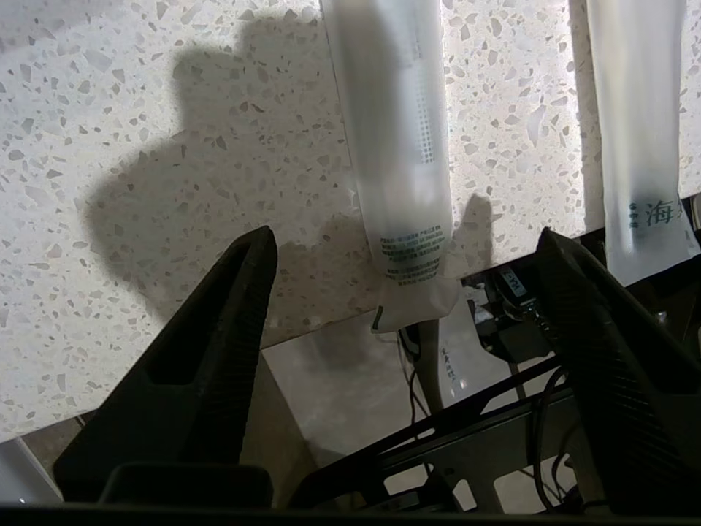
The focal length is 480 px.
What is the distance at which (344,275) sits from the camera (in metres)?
0.180

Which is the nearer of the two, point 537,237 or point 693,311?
point 537,237

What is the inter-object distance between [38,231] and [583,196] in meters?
0.197

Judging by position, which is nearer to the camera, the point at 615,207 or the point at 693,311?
the point at 615,207

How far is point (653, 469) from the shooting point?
2.90 inches

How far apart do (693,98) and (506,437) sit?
0.705ft

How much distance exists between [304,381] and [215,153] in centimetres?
114.1

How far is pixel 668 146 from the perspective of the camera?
0.491 feet

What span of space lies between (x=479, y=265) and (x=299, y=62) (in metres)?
0.098

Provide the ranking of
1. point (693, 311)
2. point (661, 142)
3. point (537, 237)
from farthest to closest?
point (693, 311) > point (537, 237) > point (661, 142)

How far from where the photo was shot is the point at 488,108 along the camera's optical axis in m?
0.164

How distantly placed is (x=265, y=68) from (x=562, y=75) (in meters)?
0.101

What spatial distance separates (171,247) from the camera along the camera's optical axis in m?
0.172

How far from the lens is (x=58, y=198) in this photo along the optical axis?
16.4cm

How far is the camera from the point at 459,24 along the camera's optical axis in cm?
15.5

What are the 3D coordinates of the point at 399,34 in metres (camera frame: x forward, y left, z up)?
(0.144, -0.015, 0.069)

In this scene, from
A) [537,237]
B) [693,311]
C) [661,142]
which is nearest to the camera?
[661,142]

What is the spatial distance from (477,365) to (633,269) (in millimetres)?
769

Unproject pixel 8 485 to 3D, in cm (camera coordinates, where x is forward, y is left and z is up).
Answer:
(46.3, 32.9, -21.4)

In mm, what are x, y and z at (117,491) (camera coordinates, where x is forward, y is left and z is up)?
(62, 30, -30)

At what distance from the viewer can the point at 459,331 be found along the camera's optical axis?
87.9 centimetres

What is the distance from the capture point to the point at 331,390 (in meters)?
1.252
